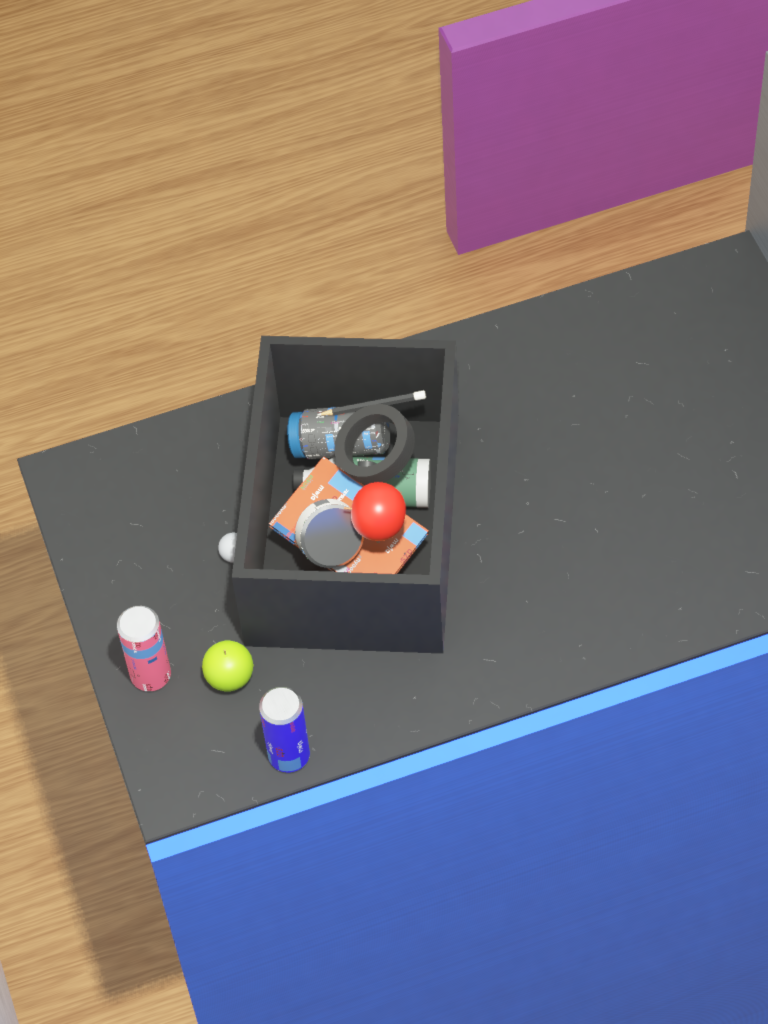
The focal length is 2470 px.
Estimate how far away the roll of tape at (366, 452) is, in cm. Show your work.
Real size ≈ 10.4 cm
Edge pixels: (346, 472), (403, 416)
Size in the image = sqrt((403 - 346)^2 + (472 - 416)^2) = 80 px
Depth = focal length * real size / size in the image = 2470 * 10.4 / 80 = 321.1 cm
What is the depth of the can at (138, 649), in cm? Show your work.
Real size ≈ 5.1 cm
Edge pixels: (124, 653), (164, 643)
Size in the image = sqrt((164 - 124)^2 + (653 - 643)^2) = 41 px
Depth = focal length * real size / size in the image = 2470 * 5.1 / 41 = 307.2 cm
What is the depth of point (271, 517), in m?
3.328
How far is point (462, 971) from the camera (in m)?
2.947
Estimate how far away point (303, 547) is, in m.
3.160
